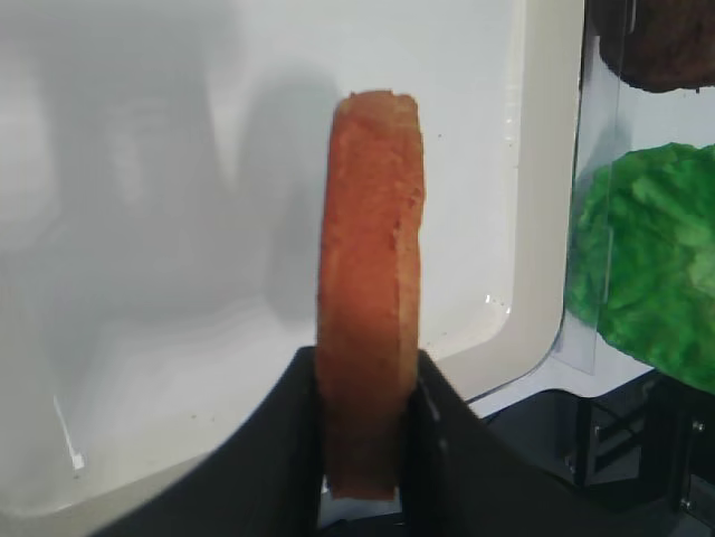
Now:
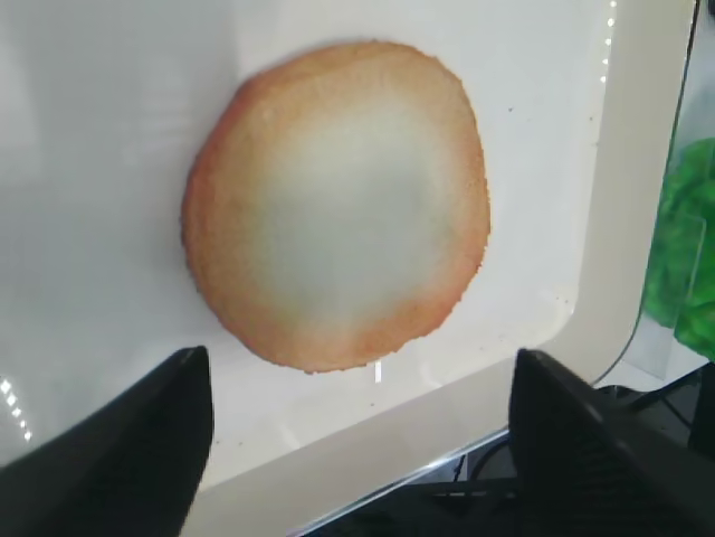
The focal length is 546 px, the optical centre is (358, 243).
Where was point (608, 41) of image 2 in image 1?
[519, 81]
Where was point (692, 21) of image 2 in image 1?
[581, 63]
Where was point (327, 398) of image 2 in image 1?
hidden
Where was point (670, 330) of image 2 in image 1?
[597, 330]
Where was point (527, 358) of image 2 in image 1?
on the gripper
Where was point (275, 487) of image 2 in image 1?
hidden
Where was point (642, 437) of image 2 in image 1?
on the gripper
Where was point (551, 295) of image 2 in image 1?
[489, 297]
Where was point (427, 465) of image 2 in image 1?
hidden
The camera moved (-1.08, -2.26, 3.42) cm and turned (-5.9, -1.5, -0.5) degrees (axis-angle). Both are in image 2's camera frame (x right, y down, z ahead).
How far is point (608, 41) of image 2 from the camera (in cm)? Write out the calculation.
Same point in image 1: (519, 81)
Lens distortion: small
Without the rotation = (519, 81) rotated by (5.9, 1.5, 0.5) degrees = (543, 18)
Parallax in x = 543 − 608 = -65 px
Pixels from centre = 543 − 358 = 185 px
Depth = (focal length × move right − pixels from centre × move ahead) ÷ parallax = (546 × (-1.08) − 185 × 3.42) ÷ (-65) = (-589.68 − 632.7) ÷ (-65) = -1222.38 ÷ (-65) = 18.8 cm
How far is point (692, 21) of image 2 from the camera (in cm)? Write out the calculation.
Same point in image 1: (581, 63)
Lens distortion: small
Without the rotation = (581, 63) rotated by (5.9, 1.5, 0.5) degrees = (609, -2)
Parallax in x = 609 − 692 = -83 px
Pixels from centre = 609 − 358 = 251 px
Depth = (focal length × move right − pixels from centre × move ahead) ÷ parallax = (546 × (-1.08) − 251 × 3.42) ÷ (-83) = (-589.68 − 858.42) ÷ (-83) = -1448.1 ÷ (-83) = 17.4 cm
